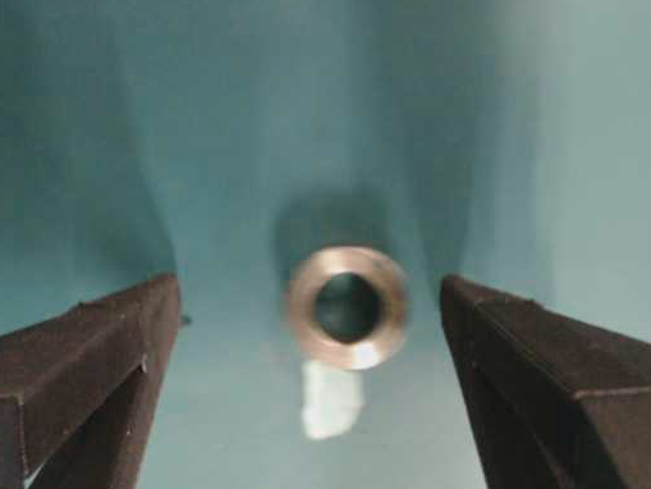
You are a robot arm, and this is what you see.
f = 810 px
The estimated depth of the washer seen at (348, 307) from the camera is 17.2 centimetres.
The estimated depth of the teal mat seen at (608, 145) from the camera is 17.0 centimetres.
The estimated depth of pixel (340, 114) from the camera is 16.9 centimetres.
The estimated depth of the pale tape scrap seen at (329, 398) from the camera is 17.6 centimetres.
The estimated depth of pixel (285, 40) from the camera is 16.7 centimetres.
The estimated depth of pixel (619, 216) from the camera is 17.2 centimetres.
